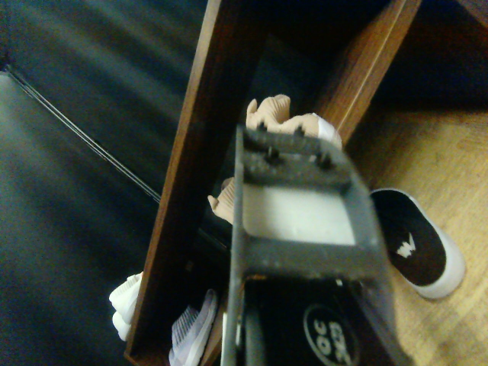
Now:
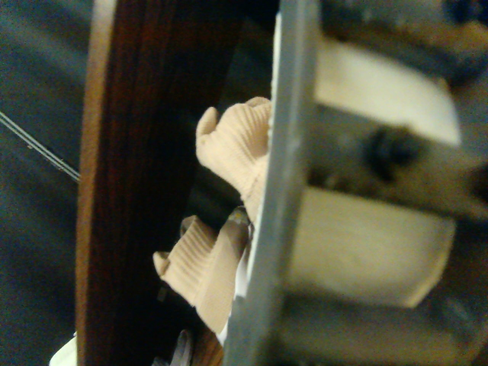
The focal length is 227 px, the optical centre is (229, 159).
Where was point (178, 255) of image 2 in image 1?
[223, 197]
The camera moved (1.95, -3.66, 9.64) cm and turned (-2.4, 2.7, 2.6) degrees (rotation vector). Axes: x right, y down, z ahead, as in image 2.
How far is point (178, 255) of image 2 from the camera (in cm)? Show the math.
Same point in image 1: (223, 197)
Lens distortion: small
With the camera's turn undone = (223, 197) rotated by (2.4, -2.7, -2.6) degrees = (214, 188)
Shift in y = 188 - 255 = -67 px
Pixels from centre = 188 - 159 = 29 px
Depth = (focal length * move down - pixels from centre * move ahead) / shift = (227 * (-3.66) - 29 * 9.64) / (-67) = (-830.82 - 279.56) / (-67) = -1110.38 / (-67) = 16.6 cm
